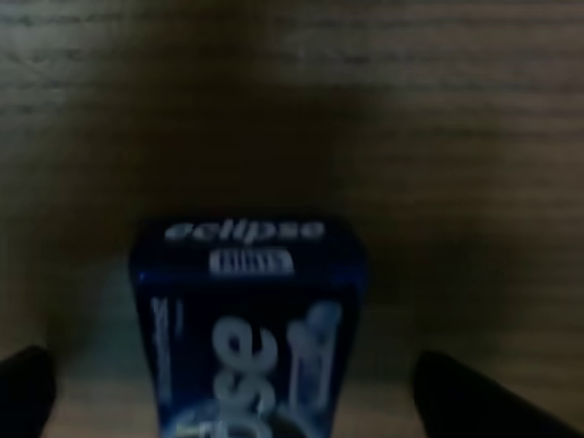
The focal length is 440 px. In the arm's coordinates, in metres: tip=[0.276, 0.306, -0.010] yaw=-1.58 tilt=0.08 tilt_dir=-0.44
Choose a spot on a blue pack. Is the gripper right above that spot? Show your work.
Blue pack: at (248, 332)
Going straight down, the gripper lands at: (240, 349)
Error right in the image ≈ 0.001 m
Error up in the image ≈ 0.025 m
Image right, in the arm's axes = (cos(yaw), sin(yaw)) = (cos(-1.58), sin(-1.58)) = (-0.009, -1.000)
Image up, in the arm's axes = (-sin(yaw), cos(yaw)) = (1.000, -0.009)
Move = error right × image right + error up × image up = 0.001 × (-0.009, -1.000) + 0.025 × (1.000, -0.009) = (0.025, -0.001) m
Target = tip + move = (0.276, 0.306) + (0.025, -0.001) = (0.301, 0.305) m
Distance to move = √(0.025² + (-0.001)²) = 0.025 m
Lined up (within 0.02 m)? 0.025 ≥ 0.02, so no
